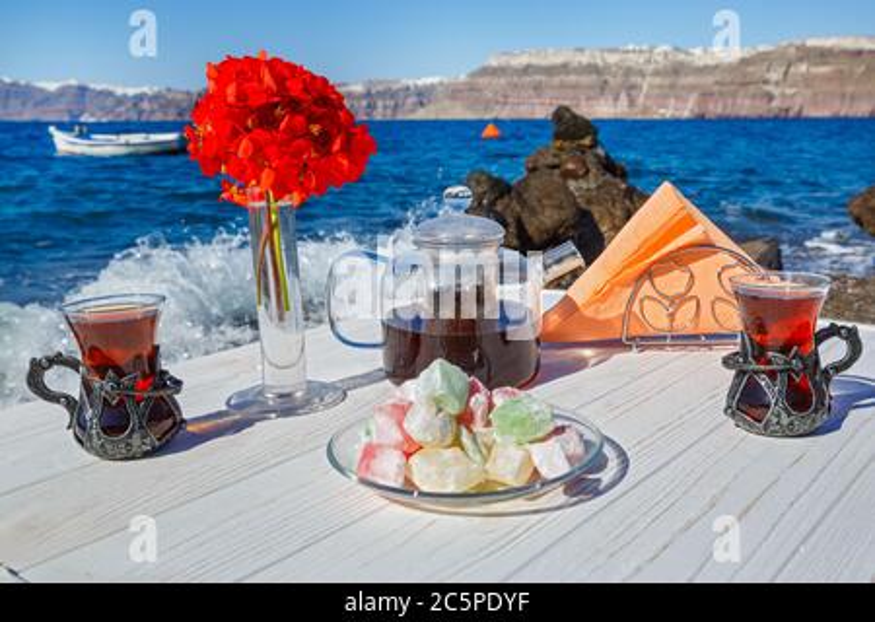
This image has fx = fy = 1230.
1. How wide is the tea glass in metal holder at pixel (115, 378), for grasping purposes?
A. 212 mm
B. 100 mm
B
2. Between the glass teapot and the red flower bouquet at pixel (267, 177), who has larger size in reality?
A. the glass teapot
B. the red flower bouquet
B
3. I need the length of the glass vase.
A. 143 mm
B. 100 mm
A
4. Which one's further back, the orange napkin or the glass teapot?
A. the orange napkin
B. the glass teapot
A
